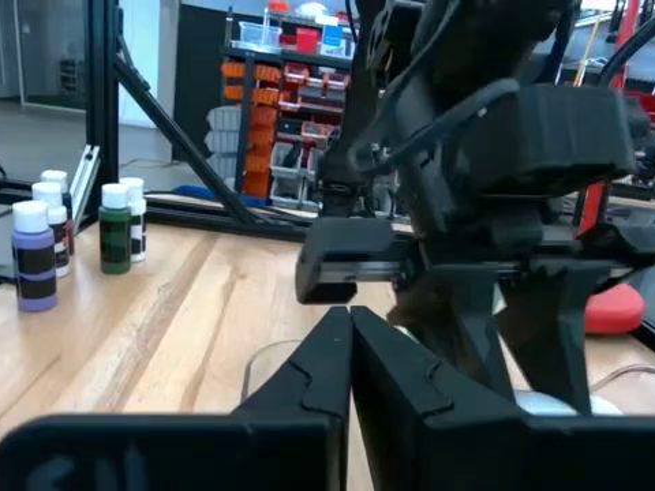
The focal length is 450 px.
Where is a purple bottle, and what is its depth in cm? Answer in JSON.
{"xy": [34, 255], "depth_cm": 38.8}
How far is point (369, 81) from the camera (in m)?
0.555
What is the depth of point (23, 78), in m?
4.382
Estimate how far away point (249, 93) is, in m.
2.438
